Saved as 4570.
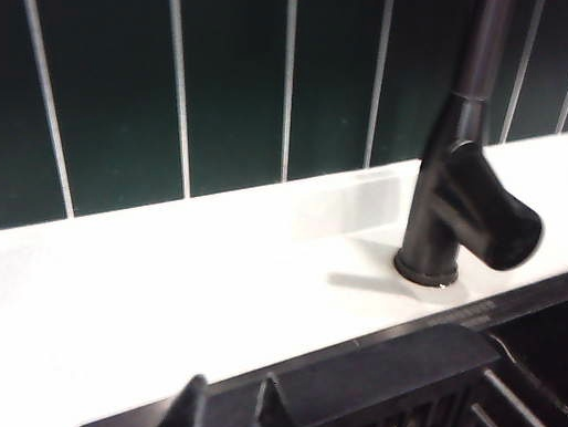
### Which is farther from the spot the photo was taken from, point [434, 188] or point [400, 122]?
point [400, 122]

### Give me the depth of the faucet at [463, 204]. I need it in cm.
31.8 cm

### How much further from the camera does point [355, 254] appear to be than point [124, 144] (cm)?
8.9 cm

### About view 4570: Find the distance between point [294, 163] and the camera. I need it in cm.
38.6 cm

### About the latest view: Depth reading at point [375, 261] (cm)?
40.3 cm

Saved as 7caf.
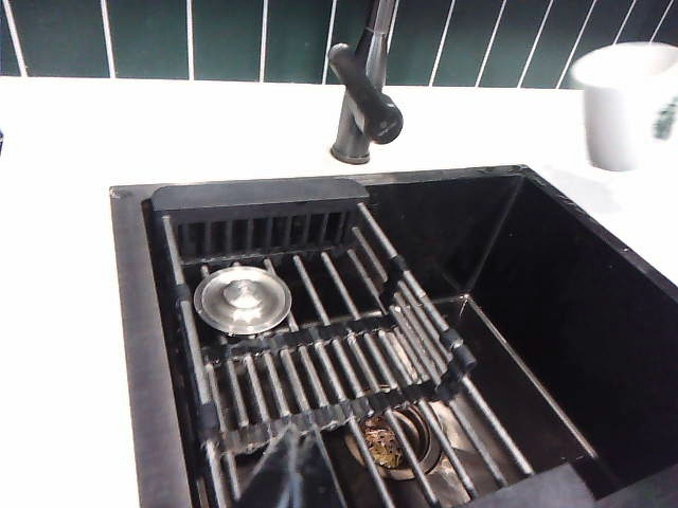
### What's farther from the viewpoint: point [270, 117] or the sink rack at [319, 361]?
point [270, 117]

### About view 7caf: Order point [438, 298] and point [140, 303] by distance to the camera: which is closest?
point [140, 303]

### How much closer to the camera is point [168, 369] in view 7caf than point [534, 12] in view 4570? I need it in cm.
11.3 cm

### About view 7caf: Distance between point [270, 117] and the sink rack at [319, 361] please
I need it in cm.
30.5 cm

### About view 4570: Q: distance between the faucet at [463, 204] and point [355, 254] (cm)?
11.3 cm

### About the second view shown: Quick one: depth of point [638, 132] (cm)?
43.1 cm

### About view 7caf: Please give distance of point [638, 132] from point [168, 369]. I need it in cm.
43.2 cm

